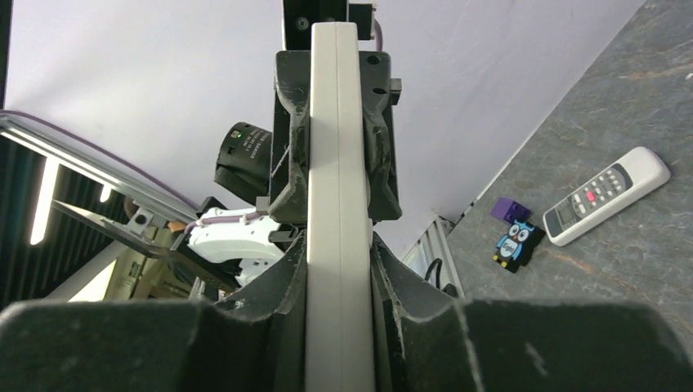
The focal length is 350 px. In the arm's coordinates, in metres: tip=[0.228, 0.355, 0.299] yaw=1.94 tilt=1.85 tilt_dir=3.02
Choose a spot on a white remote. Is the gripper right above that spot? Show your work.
White remote: at (631, 177)
Going straight down, the gripper lands at: (341, 236)
Gap right in the picture ≈ 0.128 m
Gap up in the picture ≈ 0.214 m
Picture right, in the arm's axes = (cos(yaw), sin(yaw)) = (cos(1.94), sin(1.94)) = (-0.361, 0.933)
Picture up, in the arm's axes = (-sin(yaw), cos(yaw)) = (-0.933, -0.361)
Move = gap right × picture right + gap up × picture up = 0.128 × (-0.361, 0.933) + 0.214 × (-0.933, -0.361) = (-0.246, 0.042) m
New position = tip + move = (0.228, 0.355) + (-0.246, 0.042) = (-0.018, 0.397) m
Distance to move = √((-0.246)² + 0.042²) = 0.250 m
Lined up (within 0.02 m)? 0.250 ≥ 0.02, so no
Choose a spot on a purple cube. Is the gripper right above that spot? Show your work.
Purple cube: at (508, 211)
Going straight down, the gripper lands at: (341, 236)
Gap right in the picture ≈ 0.023 m
Gap up in the picture ≈ 0.335 m
Picture right, in the arm's axes = (cos(yaw), sin(yaw)) = (cos(1.94), sin(1.94)) = (-0.361, 0.933)
Picture up, in the arm's axes = (-sin(yaw), cos(yaw)) = (-0.933, -0.361)
Move = gap right × picture right + gap up × picture up = 0.023 × (-0.361, 0.933) + 0.335 × (-0.933, -0.361) = (-0.321, -0.099) m
New position = tip + move = (0.228, 0.355) + (-0.321, -0.099) = (-0.093, 0.256) m
Distance to move = √((-0.321)² + (-0.099)²) = 0.336 m
Lined up (within 0.02 m)? 0.336 ≥ 0.02, so no
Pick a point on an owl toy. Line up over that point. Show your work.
Owl toy: at (516, 244)
Going straight down, the gripper lands at: (341, 236)
Gap right in the picture ≈ -0.006 m, after correcting for the viewing angle (in raw pixels, the point is right of the landing spot)
Gap up in the picture ≈ 0.291 m, after correcting for the viewing angle (in raw pixels, the point is below the landing spot)
Picture right, in the arm's axes = (cos(yaw), sin(yaw)) = (cos(1.94), sin(1.94)) = (-0.361, 0.933)
Picture up, in the arm's axes = (-sin(yaw), cos(yaw)) = (-0.933, -0.361)
Move = gap right × picture right + gap up × picture up = -0.006 × (-0.361, 0.933) + 0.291 × (-0.933, -0.361) = (-0.269, -0.111) m
New position = tip + move = (0.228, 0.355) + (-0.269, -0.111) = (-0.041, 0.244) m
Distance to move = √((-0.269)² + (-0.111)²) = 0.291 m
Lined up before the move (within 0.02 m)? 0.291 ≥ 0.02, so no
